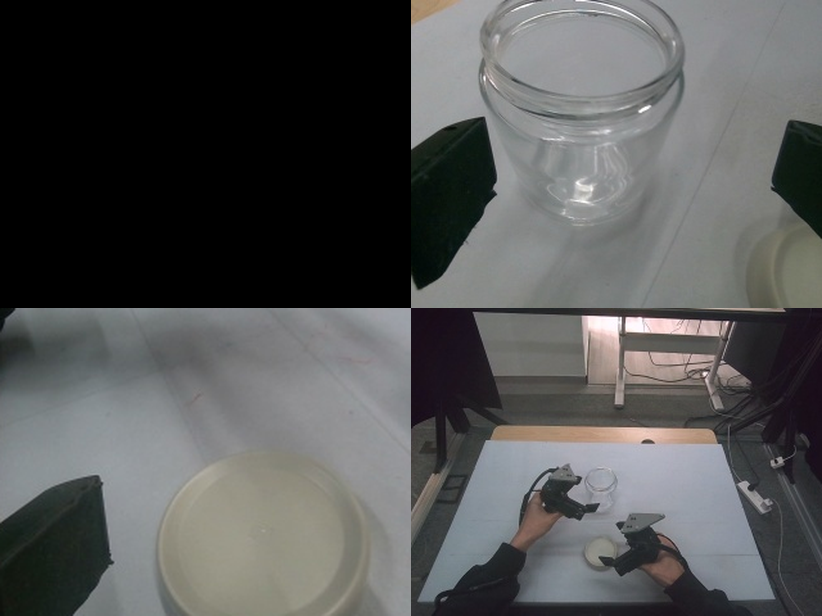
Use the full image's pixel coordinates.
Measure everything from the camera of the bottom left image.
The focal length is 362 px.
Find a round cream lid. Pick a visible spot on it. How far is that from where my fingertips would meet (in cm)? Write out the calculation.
Where the fingertips would meet: pixel (279, 487), depth: about 11.2 cm
Round cream lid: pixel (264, 550), depth: about 13.4 cm
Ahead = object depth - fingertip depth = 13.4 - 11.2 = 2.2 cm
Right of the fingertips: about -0.4 cm
Down from the fingertips: about 2.5 cm
Total distance = sqrt(ahead^2 + right^2 + down^2) = sqrt(2.2^2 + (-0.4)^2 + 2.5^2) = 3.4 cm
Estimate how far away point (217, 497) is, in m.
0.15
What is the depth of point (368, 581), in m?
0.14
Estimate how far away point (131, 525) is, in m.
0.17
